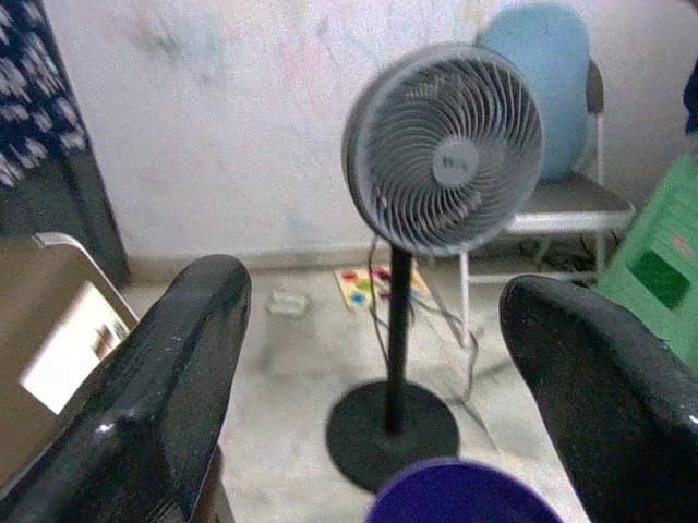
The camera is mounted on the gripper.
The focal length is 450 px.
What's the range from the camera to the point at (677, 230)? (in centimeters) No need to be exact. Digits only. 91
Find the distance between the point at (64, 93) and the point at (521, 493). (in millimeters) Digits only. 1113
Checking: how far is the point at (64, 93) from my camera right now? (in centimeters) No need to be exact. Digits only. 93
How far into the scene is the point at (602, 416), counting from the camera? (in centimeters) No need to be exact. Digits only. 7
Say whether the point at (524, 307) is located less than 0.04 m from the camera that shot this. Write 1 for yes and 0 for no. 0
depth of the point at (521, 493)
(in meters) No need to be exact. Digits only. 0.59
